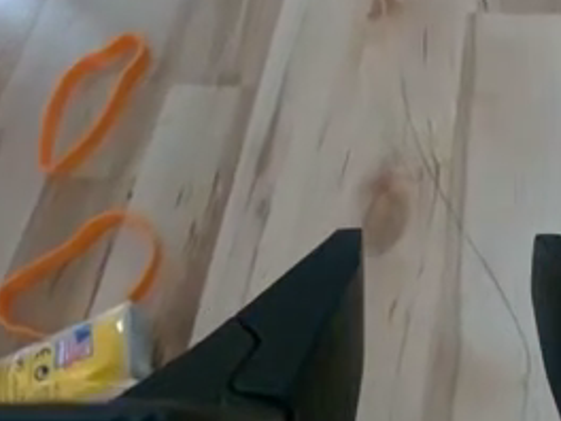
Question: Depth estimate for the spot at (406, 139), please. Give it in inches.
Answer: Roughly 10.8 inches

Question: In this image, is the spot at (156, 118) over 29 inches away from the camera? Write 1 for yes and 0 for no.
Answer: 0

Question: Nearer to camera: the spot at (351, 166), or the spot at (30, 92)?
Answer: The spot at (351, 166)

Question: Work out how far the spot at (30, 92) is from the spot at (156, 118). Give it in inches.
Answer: Roughly 2.8 inches

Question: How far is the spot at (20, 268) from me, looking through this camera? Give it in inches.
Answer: Roughly 11.9 inches

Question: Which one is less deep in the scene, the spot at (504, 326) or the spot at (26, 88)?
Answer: The spot at (504, 326)

